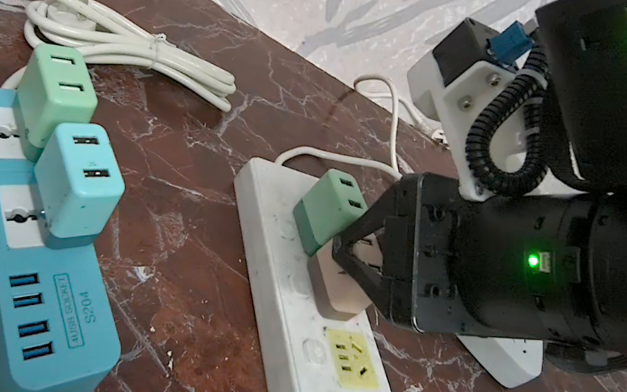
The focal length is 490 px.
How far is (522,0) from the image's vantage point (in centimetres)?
64.5

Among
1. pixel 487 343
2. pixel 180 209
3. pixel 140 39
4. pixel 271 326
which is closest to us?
pixel 271 326

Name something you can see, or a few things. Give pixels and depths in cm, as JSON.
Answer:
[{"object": "pink plug", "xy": [338, 287], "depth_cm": 32.8}, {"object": "blue power strip", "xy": [39, 320], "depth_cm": 21.0}]

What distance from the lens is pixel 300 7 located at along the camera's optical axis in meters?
0.613

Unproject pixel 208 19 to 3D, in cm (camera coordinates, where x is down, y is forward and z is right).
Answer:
(-18.1, 51.8, -11.7)

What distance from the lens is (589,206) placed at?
201 millimetres

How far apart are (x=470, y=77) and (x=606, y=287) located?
0.366 feet

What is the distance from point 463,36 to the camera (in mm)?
267

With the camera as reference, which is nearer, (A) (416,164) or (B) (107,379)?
(B) (107,379)

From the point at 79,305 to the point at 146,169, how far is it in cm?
13.4

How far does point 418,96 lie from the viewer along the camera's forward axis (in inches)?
11.16

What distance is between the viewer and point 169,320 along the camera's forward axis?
0.950 feet

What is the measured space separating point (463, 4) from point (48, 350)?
600 mm

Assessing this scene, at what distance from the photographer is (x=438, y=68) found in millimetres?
274

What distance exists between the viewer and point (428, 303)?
0.231 m

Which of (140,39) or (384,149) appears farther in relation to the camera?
(384,149)

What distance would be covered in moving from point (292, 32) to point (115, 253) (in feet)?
1.391

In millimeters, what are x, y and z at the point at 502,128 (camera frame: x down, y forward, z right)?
(-32, 250, 88)
